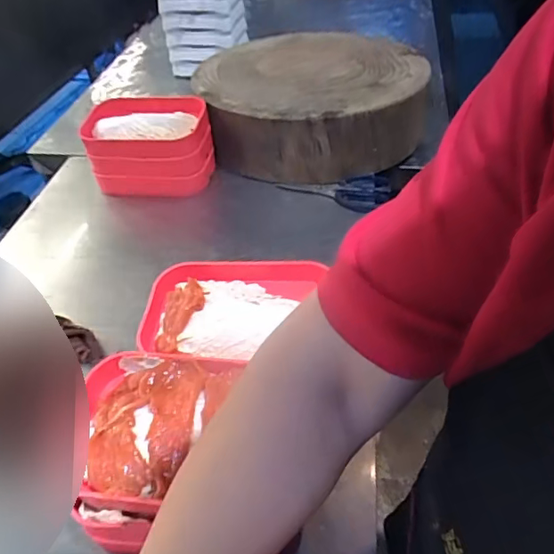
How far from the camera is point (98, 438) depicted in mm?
399

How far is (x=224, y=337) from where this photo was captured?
0.47m

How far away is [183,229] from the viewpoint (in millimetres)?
743

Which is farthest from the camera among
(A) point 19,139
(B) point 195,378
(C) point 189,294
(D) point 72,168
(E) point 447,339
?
(A) point 19,139

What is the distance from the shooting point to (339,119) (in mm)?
740

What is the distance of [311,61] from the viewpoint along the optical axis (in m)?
0.86

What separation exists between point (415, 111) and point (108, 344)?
0.58m

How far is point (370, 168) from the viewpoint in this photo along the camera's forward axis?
80.7 cm

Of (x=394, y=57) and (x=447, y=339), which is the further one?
(x=394, y=57)

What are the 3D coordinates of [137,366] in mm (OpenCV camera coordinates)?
(-122, 78, 452)

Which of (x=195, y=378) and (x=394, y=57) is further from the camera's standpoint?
(x=394, y=57)

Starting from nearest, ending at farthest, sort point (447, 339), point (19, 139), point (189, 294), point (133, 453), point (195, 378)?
point (447, 339) < point (133, 453) < point (195, 378) < point (189, 294) < point (19, 139)

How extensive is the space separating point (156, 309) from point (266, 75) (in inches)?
19.98

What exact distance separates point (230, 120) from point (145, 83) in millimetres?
438

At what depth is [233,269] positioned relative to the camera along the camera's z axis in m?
0.53

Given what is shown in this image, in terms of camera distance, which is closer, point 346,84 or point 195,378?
point 195,378

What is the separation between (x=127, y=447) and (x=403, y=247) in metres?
0.27

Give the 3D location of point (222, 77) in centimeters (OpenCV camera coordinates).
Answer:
(-8.8, -32.1, 83.2)

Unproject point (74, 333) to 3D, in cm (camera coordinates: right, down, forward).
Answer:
(-23.2, 6.5, 59.4)

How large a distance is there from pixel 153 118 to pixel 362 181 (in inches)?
12.74

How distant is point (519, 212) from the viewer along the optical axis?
0.22 metres

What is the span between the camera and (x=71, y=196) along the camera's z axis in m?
0.81

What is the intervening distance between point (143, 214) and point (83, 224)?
0.09 metres
